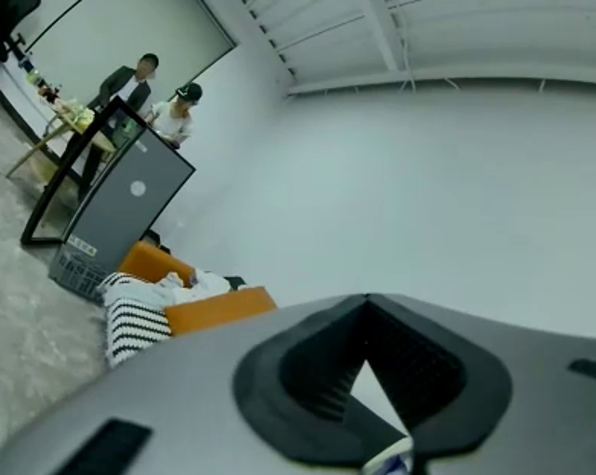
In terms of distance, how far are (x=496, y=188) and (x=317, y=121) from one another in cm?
161.9

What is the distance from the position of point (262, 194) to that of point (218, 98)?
131.5 centimetres

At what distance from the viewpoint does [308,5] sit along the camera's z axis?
4.430 feet

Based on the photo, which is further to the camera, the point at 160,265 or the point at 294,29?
the point at 294,29

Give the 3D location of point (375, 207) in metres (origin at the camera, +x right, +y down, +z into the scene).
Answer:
(0.381, -0.140, 1.095)

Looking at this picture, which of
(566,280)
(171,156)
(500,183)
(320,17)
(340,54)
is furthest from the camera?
(340,54)

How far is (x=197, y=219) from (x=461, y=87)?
8.460ft

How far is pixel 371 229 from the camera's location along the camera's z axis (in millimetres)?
1060

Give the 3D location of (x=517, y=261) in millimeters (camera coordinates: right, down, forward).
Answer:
(742, 129, 587)

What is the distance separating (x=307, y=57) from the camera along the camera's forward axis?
1957mm

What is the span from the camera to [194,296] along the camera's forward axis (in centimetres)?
116.8

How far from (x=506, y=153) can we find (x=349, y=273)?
938 mm

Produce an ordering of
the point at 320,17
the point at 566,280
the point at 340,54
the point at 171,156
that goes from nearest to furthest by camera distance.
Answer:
the point at 566,280 → the point at 171,156 → the point at 320,17 → the point at 340,54

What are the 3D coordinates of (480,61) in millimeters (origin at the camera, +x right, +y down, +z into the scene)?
(1084, -1059, 842)

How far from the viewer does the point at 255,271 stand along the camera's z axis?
1438 mm

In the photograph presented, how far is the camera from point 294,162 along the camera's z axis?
176.0 centimetres

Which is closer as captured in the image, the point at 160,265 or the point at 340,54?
the point at 160,265

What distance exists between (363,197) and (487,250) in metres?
0.669

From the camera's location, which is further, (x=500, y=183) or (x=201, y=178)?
(x=201, y=178)

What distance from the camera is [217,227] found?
2.001 metres

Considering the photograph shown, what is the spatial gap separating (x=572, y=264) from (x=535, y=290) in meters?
0.166

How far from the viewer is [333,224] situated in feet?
4.008

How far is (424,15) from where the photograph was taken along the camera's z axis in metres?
0.877
